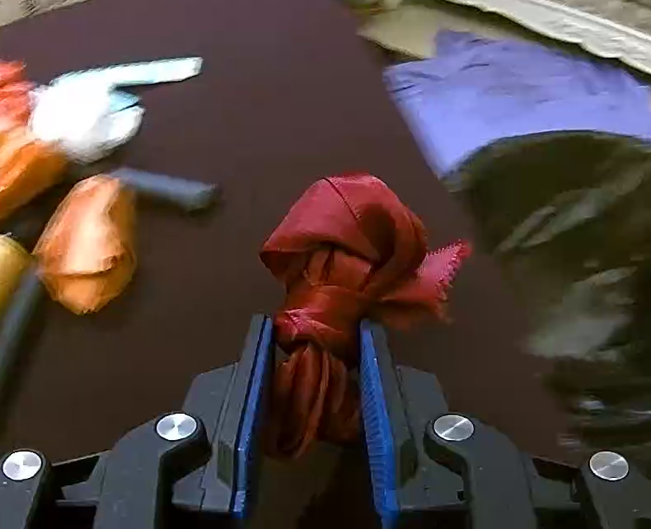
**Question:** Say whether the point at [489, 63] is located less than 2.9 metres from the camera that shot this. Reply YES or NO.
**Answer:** YES

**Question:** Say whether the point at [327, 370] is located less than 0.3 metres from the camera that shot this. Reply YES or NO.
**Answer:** YES

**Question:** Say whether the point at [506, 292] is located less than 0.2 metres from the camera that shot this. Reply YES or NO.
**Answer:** YES

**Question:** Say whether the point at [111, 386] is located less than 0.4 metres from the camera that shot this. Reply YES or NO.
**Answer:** YES

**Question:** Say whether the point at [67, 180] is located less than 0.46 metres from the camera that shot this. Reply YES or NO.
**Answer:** YES

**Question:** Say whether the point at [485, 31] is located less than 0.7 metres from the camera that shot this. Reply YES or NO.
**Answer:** NO

